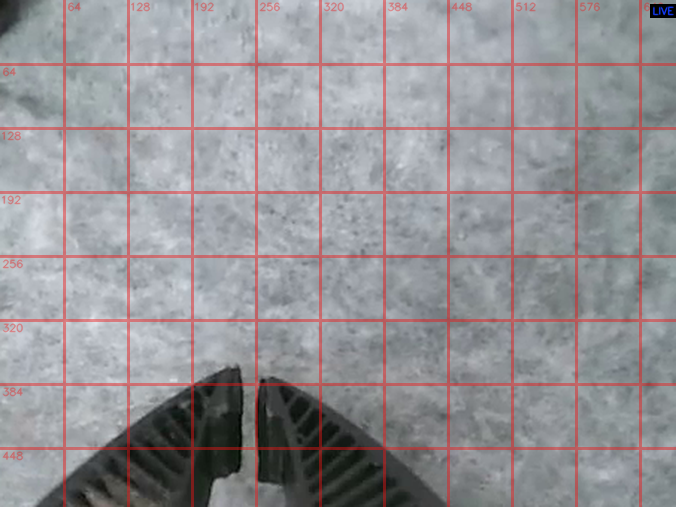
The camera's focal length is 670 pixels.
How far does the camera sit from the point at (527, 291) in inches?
5.4 inches.
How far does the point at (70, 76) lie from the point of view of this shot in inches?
5.3 inches.
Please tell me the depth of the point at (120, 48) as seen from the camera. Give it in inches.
5.3 inches.
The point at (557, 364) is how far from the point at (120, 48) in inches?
4.2 inches.
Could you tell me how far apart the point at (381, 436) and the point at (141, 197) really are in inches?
2.6 inches.
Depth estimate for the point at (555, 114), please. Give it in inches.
5.5 inches.
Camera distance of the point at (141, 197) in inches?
5.2 inches.
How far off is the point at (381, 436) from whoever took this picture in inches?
5.2 inches.
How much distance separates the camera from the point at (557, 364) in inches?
5.3 inches.
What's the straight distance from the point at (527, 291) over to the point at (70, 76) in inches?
4.0 inches.
